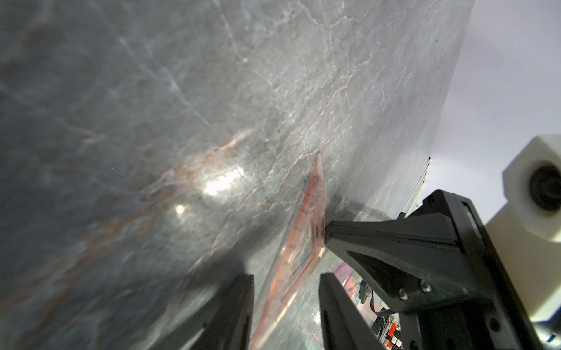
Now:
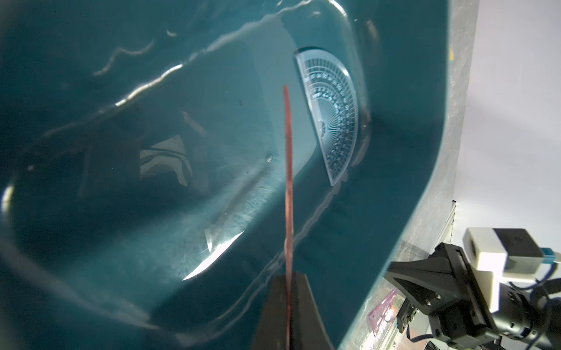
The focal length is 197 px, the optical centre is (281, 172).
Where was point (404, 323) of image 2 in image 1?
[368, 292]
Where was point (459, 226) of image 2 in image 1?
[429, 187]
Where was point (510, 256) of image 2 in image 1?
out of view
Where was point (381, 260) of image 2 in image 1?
moved
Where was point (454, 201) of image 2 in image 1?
[429, 158]
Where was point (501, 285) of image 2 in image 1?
out of view
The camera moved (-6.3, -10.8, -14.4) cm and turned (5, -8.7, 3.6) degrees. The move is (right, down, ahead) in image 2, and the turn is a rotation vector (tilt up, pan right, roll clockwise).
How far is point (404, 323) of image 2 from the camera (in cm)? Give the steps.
Same point in image 1: (368, 292)
Lens distortion: small, but non-square pixels can throw off triangulation
Depth by eye: about 45.3 cm
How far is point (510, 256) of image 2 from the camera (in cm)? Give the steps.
Same point in image 1: out of view, so can't triangulate
Depth by eye: about 15.7 cm
